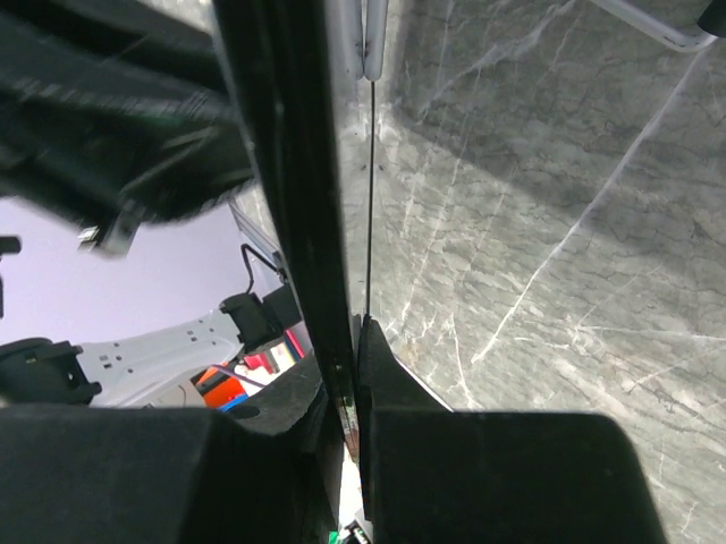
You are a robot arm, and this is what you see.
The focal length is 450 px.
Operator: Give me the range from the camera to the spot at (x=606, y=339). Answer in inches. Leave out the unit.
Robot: 9.1
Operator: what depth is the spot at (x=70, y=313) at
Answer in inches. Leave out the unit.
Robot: 31.0
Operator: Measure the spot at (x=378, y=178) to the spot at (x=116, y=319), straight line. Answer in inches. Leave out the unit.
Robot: 28.4
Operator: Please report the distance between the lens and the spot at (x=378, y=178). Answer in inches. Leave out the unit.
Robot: 13.6
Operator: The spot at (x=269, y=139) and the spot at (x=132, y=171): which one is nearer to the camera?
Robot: spot at (x=269, y=139)
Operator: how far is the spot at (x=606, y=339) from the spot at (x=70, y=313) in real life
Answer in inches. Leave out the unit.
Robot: 34.1
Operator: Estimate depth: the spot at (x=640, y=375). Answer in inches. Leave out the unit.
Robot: 8.9
